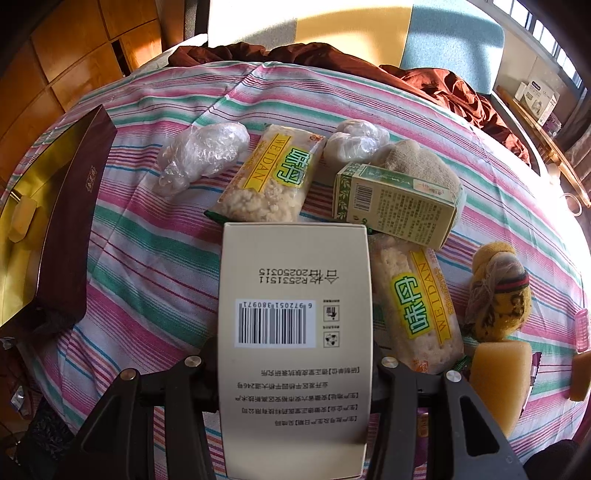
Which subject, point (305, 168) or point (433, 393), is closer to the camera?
point (433, 393)

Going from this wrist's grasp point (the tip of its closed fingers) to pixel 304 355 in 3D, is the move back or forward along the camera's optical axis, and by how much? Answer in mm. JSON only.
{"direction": "back", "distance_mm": 65}

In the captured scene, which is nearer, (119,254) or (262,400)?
(262,400)

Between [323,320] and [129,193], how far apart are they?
7.55 inches

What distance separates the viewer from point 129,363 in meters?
0.11

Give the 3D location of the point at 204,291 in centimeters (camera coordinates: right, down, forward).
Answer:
(-5.1, 2.0, 12.7)

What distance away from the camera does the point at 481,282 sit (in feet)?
0.35

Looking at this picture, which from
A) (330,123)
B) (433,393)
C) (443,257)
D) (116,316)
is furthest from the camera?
(330,123)

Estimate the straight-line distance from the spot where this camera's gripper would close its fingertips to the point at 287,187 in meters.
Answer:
0.08

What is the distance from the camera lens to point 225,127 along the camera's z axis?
138 mm

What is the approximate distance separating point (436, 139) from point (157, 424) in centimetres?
36.6

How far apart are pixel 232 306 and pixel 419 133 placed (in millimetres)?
263

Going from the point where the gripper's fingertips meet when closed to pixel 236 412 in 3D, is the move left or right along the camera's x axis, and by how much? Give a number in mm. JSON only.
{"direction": "left", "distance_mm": 19}

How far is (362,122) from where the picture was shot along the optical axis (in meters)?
0.14

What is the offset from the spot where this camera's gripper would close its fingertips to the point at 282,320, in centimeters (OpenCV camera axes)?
(-0.4, -1.8, -6.3)

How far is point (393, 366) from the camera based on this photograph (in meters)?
0.07

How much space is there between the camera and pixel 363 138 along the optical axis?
0.13m

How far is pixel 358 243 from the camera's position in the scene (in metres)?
0.07

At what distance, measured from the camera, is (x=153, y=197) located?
157mm

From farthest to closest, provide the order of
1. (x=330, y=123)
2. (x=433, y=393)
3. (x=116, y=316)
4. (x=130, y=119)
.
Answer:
(x=130, y=119) > (x=330, y=123) > (x=116, y=316) > (x=433, y=393)

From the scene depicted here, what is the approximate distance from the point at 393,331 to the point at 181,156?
17.5cm

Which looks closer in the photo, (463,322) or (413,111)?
(463,322)

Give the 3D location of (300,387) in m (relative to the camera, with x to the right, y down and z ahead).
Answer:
(0.003, 0.040, 0.062)

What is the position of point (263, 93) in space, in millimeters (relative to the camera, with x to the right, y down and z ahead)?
(-33, -197, 221)

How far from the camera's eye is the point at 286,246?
72mm

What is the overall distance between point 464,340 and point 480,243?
89mm

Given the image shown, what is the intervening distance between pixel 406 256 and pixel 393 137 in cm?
14.8
